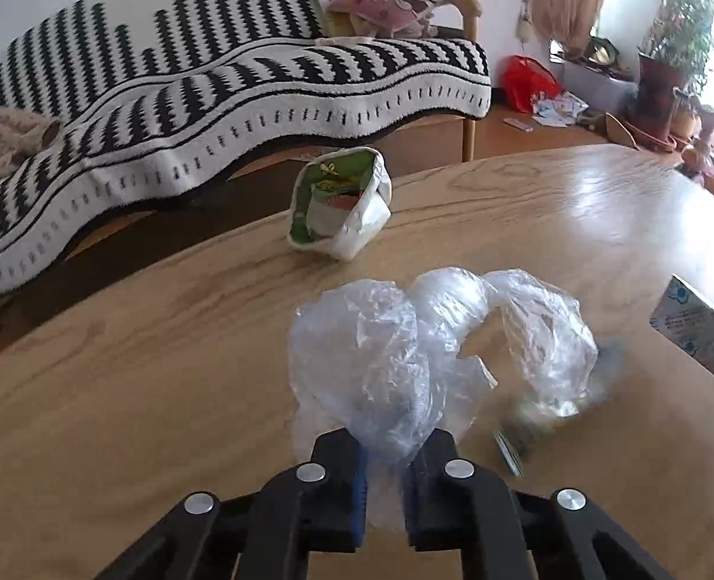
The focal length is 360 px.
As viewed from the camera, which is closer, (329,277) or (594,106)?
(329,277)

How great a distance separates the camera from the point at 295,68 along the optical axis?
2.217 ft

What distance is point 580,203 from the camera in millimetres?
293

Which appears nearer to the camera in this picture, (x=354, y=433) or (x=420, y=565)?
(x=354, y=433)

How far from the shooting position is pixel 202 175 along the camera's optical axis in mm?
661

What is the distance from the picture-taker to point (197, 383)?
18.7 cm

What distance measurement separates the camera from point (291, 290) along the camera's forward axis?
0.760 feet

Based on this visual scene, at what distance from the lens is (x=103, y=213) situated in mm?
594

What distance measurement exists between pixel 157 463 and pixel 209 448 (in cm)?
3.3

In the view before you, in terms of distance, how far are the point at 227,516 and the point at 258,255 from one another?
0.697 feet

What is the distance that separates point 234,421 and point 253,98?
2.238ft

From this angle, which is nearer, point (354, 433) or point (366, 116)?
point (354, 433)

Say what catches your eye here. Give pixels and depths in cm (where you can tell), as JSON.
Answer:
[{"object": "worktop", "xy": [115, 402], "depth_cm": 17.9}, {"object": "clear plastic bag", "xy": [436, 355]}]

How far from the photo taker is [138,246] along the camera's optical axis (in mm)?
696

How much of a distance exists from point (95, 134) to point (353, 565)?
33.38 inches

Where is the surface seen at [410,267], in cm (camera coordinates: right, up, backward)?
(3.6, 1.6, -24.1)

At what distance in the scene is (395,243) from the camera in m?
0.26

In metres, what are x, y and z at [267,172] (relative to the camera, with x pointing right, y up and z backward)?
(-0.209, 0.273, -0.788)
